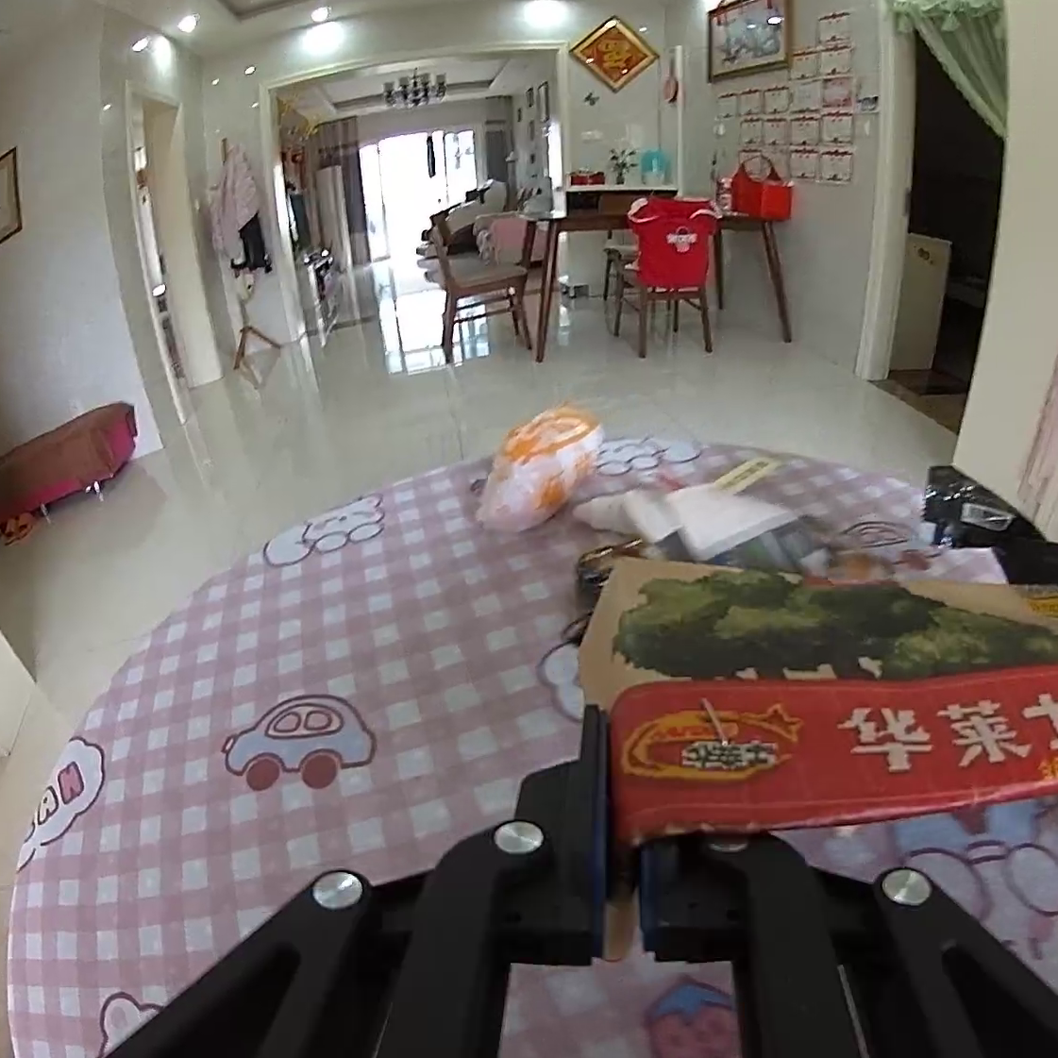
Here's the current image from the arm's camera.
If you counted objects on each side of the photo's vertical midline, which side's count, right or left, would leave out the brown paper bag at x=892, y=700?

left

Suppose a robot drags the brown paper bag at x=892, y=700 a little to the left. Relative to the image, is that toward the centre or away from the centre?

toward the centre

